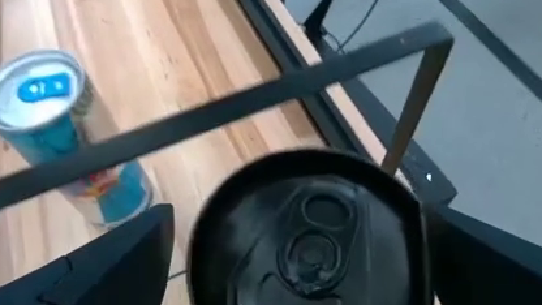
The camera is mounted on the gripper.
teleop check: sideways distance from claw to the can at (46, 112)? 4.5 inches left or so.
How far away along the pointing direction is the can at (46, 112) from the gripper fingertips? 3.9 inches more.
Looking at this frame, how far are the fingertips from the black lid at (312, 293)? Looks like 0.9 inches.
